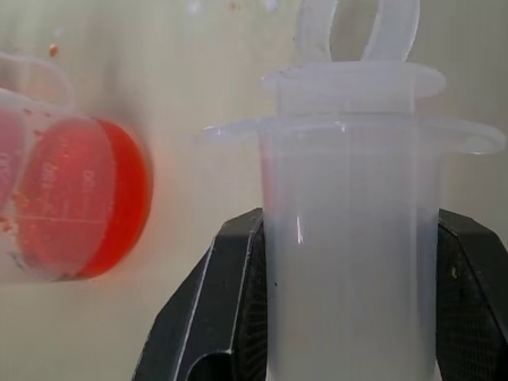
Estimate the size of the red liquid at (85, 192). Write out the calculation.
Real size ≈ 6.0 cm
Edge pixels: (56, 274), (111, 124)
Size in pixels = √((111 − 56)² + (274 − 124)²) = 160 px
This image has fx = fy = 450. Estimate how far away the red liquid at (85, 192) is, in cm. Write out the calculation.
Depth = focal length × real size ÷ size in pixels = 450 × 6.0 ÷ 160 = 16.9 cm
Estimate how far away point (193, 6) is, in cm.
16.9
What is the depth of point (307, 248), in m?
0.08
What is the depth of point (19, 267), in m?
0.15
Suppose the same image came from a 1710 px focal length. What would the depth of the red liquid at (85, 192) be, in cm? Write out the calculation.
Depth = focal length × real size ÷ size in pixels = 1710 × 6.0 ÷ 160 = 64.1 cm
